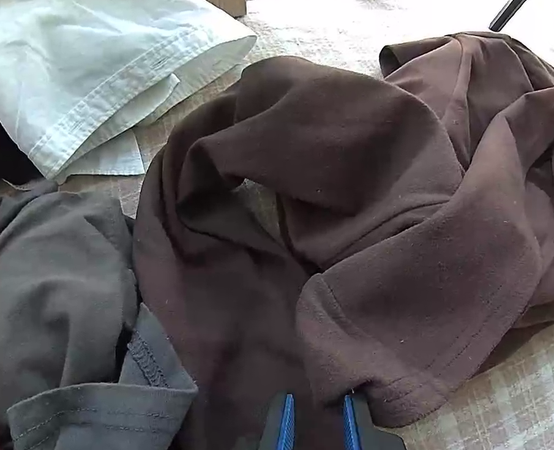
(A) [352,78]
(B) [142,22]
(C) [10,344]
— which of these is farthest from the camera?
(B) [142,22]

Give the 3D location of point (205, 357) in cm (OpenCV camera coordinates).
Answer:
(-3.7, 6.5, 17.8)

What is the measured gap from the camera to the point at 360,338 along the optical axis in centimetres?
13.3

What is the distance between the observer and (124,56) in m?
0.223

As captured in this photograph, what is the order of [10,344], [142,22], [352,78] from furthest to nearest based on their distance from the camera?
[142,22], [352,78], [10,344]

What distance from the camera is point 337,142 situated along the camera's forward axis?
0.575ft

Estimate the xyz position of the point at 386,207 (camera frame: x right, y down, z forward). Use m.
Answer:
(0.049, -0.009, 0.166)

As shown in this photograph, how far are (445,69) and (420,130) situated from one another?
12.3 cm

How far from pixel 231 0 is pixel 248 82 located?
7.56 inches

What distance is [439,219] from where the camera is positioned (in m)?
0.138

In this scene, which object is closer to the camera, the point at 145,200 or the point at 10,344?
the point at 10,344

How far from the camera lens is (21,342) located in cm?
12.8

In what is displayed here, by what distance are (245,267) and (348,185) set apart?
7.2 centimetres

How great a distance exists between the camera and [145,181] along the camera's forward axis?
21.1 cm

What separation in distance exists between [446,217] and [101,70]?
0.736ft

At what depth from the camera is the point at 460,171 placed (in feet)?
0.536

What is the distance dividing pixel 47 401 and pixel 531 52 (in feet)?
1.450

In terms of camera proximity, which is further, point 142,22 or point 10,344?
point 142,22

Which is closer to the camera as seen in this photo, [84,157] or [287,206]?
[287,206]

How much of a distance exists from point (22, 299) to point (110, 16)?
7.37 inches

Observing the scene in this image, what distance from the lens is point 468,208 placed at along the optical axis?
5.47 inches

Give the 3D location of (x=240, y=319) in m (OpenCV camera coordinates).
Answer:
(-0.020, 0.049, 0.193)

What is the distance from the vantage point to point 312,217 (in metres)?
0.190
